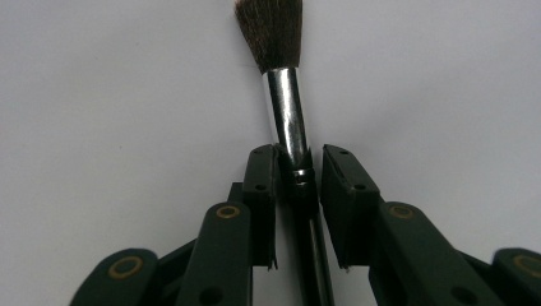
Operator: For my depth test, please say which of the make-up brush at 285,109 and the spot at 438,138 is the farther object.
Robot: The spot at 438,138 lies farther out.
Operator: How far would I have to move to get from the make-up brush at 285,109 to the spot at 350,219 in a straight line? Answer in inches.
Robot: About 1.5 inches, straight-line.
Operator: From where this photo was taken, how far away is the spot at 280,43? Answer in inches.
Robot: Somewhere near 3.4 inches.
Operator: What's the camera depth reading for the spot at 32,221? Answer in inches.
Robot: I'd estimate 4.3 inches.
